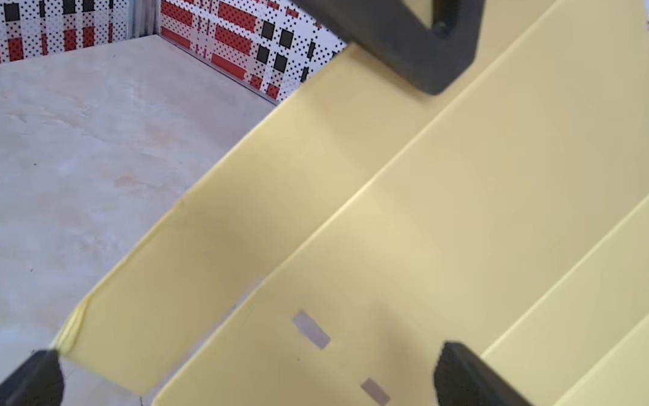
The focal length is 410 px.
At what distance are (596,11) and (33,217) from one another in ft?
1.099

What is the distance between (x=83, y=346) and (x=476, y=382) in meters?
0.086

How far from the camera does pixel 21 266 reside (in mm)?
247

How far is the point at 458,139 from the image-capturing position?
126mm

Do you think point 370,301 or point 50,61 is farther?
point 50,61

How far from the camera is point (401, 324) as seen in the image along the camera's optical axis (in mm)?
146

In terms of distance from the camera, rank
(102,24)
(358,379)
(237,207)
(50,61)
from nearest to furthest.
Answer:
(237,207), (358,379), (50,61), (102,24)

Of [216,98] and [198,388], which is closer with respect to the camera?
[198,388]

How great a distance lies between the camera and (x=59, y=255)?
10.34 inches

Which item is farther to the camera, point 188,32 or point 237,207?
point 188,32

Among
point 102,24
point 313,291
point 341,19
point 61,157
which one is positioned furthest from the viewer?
point 102,24

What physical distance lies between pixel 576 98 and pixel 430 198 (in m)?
0.056

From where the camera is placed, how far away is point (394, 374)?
15.6 cm

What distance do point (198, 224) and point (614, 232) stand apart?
15.8 centimetres

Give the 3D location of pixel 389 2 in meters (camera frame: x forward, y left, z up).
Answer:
(0.080, -0.012, 0.037)

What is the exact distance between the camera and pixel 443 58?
0.332 feet

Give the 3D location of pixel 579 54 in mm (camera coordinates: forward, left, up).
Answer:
(135, -74, 43)

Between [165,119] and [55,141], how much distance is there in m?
0.116

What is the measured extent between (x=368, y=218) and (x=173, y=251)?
0.055 meters

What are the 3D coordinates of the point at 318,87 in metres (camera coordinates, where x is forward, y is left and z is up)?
(0.096, 0.002, 0.026)

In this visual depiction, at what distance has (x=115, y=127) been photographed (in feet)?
1.252

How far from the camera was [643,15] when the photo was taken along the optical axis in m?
0.140

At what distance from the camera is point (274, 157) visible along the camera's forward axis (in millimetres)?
99
